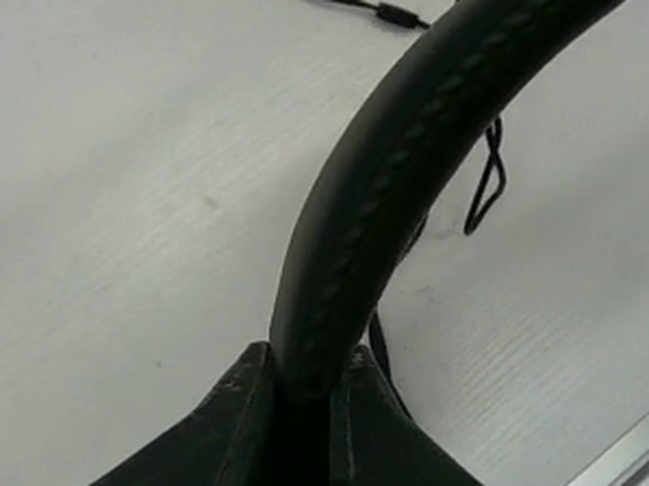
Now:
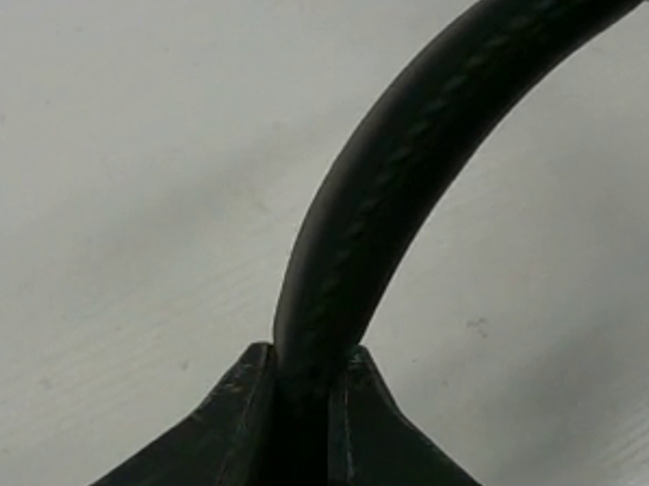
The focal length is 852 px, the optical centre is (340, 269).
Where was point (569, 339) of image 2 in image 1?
[506, 296]
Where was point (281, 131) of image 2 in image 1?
[223, 128]
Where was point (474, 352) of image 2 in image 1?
[426, 318]
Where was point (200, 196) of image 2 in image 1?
[152, 198]
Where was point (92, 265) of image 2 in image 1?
[50, 278]
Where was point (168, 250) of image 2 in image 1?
[126, 254]
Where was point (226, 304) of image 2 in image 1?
[192, 301]
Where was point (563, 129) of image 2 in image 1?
hidden
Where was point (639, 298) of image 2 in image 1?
[560, 253]
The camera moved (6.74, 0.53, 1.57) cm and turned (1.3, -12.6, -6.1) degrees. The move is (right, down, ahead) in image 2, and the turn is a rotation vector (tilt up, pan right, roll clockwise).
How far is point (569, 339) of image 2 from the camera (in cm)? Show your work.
Match in image 1: (506, 296)
Lens distortion: small
With the camera's turn undone = (506, 296) rotated by (-1.3, 12.6, 6.1) degrees = (707, 347)
Shift in x = 707 − 569 = 138 px
Pixels from centre = 707 − 340 = 367 px
Depth = (focal length × move right − pixels from centre × move ahead) ÷ shift = (852 × 6.74 − 367 × 1.57) ÷ 138 = (5742.48 − 576.19) ÷ 138 = 5166.29 ÷ 138 = 37.4 cm
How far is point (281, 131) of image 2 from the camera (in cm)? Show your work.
Match in image 1: (223, 128)
Lens distortion: small
With the camera's turn undone = (223, 128) rotated by (-1.3, 12.6, 6.1) degrees = (426, 147)
Shift in x = 426 − 281 = 145 px
Pixels from centre = 426 − 340 = 86 px
Depth = (focal length × move right − pixels from centre × move ahead) ÷ shift = (852 × 6.74 − 86 × 1.57) ÷ 145 = (5742.48 − 135.02) ÷ 145 = 5607.46 ÷ 145 = 38.7 cm
